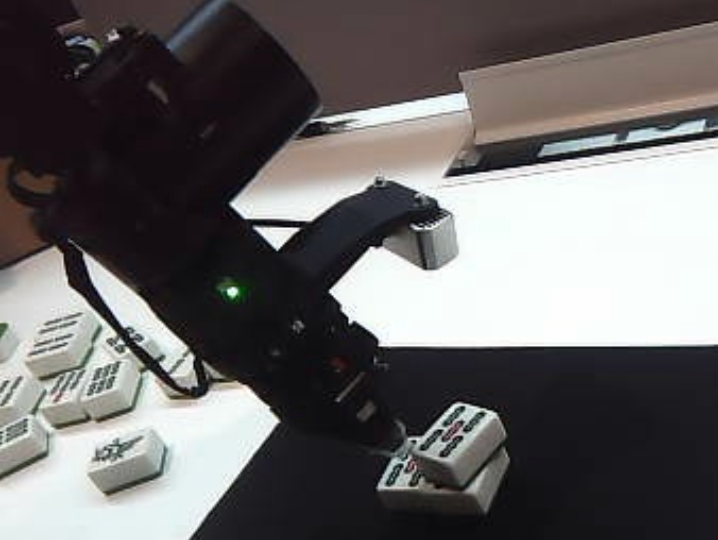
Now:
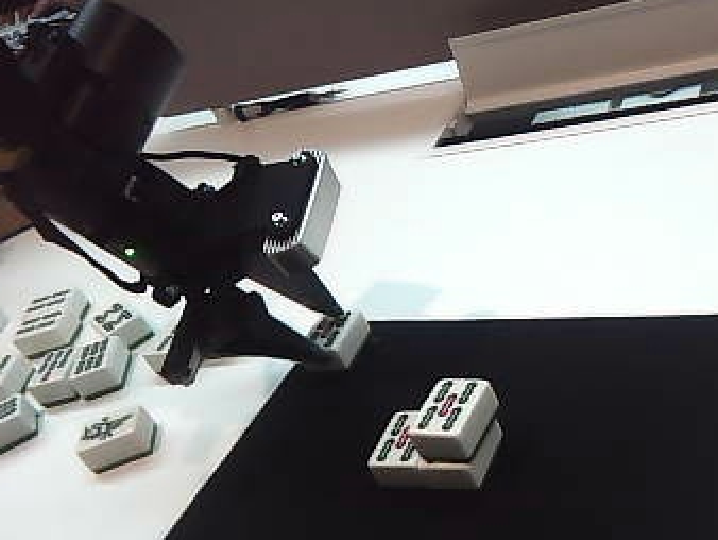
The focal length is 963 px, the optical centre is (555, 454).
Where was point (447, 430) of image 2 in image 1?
[444, 457]
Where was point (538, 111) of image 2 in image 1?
[545, 143]
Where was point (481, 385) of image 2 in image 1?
[488, 415]
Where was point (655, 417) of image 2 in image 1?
[660, 446]
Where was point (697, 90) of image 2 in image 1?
[702, 125]
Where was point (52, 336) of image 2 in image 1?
[63, 358]
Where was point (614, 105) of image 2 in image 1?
[620, 138]
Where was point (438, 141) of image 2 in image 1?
[448, 171]
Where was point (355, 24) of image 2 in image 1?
[368, 56]
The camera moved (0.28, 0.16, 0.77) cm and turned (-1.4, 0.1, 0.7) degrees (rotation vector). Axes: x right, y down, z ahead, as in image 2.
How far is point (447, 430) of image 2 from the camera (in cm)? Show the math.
Match in image 1: (444, 457)
Lens distortion: small
With the camera's turn undone = (444, 457) rotated by (1.4, -0.1, -0.7) degrees = (442, 435)
Parallax in x = 442 − 447 = -5 px, too small to triangulate
Depth ≈ 50.8 cm
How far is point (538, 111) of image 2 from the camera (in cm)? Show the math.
Match in image 1: (545, 143)
Lens distortion: small
With the camera's turn undone = (545, 143) rotated by (1.4, -0.1, -0.7) degrees = (539, 117)
Parallax in y = 117 − 111 = 6 px, too small to triangulate
Depth ≈ 86.8 cm
